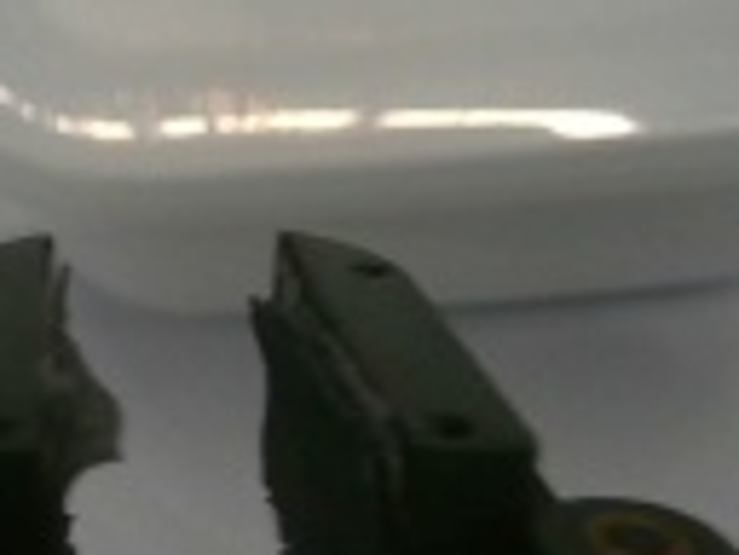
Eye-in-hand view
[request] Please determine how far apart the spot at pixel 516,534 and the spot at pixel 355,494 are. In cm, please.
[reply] 1.0 centimetres
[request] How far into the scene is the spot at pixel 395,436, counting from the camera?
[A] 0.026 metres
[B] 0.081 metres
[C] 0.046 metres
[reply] [B]
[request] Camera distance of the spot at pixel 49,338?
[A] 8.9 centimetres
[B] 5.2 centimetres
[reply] [A]
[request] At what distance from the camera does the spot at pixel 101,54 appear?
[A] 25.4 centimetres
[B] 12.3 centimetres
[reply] [B]
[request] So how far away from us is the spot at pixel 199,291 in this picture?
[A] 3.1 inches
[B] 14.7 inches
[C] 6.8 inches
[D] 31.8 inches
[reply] [C]
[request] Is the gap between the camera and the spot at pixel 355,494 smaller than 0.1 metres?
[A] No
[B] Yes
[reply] [B]
